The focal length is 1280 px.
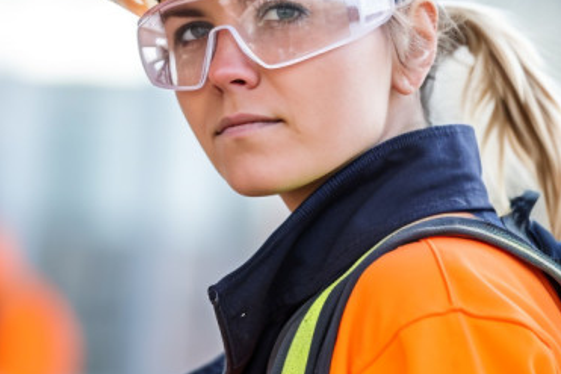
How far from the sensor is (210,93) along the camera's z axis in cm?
136

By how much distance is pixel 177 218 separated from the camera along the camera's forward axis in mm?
7056

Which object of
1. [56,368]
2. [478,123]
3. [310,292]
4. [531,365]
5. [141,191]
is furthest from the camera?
[141,191]

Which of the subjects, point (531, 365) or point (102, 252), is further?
point (102, 252)

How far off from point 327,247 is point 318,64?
19 cm

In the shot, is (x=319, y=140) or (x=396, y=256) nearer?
(x=396, y=256)

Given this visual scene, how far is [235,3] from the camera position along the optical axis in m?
1.34

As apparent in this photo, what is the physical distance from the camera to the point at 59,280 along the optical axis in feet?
26.1

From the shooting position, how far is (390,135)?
4.69 feet

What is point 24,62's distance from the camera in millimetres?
7794

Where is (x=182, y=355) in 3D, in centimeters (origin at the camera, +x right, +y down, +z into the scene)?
(-54, 93, 706)

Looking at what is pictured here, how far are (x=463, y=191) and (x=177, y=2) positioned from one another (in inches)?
14.5

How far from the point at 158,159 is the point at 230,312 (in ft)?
19.4

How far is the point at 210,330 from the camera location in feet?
23.2

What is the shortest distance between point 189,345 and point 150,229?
0.69 meters

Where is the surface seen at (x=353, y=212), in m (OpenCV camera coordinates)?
(0.07, 0.03, 1.28)

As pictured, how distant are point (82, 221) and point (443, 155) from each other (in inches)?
262

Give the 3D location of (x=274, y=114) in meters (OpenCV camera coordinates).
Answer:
(-0.01, -0.08, 1.32)

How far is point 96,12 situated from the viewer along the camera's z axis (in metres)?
7.59

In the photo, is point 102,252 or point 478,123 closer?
point 478,123

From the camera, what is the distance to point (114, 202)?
756 cm

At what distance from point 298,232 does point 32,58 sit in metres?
6.71

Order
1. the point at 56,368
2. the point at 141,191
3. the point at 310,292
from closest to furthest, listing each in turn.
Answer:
the point at 310,292 < the point at 56,368 < the point at 141,191
